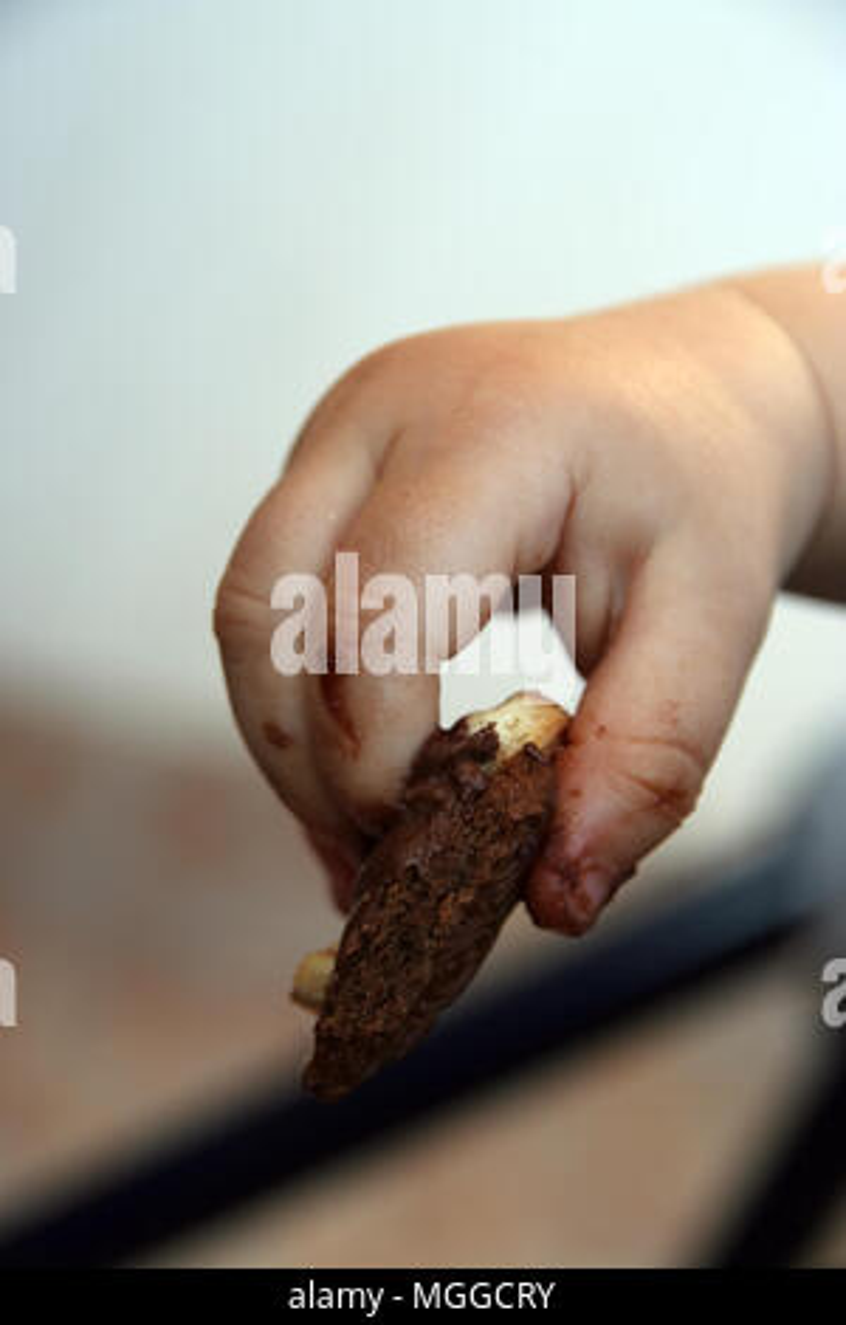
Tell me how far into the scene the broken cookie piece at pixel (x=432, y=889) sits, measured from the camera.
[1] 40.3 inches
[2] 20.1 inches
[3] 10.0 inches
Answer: 3
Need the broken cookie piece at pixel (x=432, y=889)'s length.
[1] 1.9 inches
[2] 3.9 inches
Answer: 1
